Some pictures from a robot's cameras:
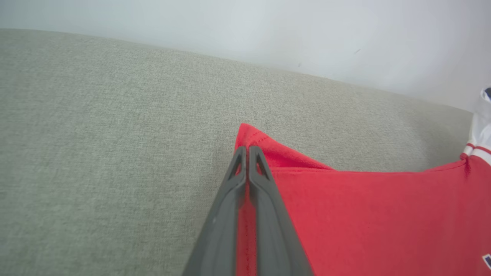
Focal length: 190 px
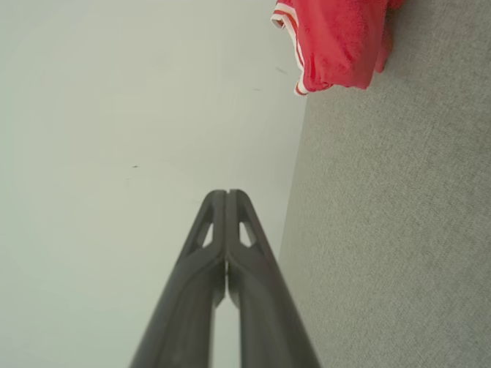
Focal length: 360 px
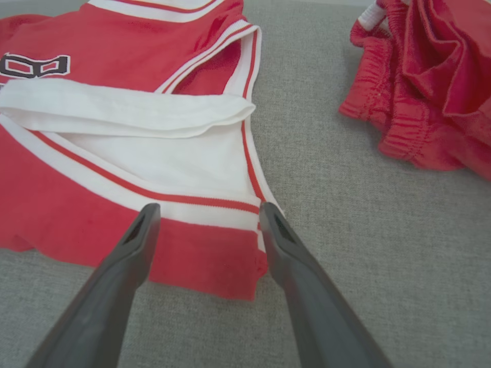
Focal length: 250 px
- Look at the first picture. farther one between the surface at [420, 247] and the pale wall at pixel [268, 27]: The pale wall at pixel [268, 27].
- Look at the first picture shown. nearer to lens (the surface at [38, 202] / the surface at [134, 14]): The surface at [38, 202].
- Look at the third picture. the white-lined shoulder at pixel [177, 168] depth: 0.131 m.
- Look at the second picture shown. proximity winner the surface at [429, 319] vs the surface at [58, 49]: The surface at [429, 319].
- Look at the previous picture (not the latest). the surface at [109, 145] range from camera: 0.546 m.
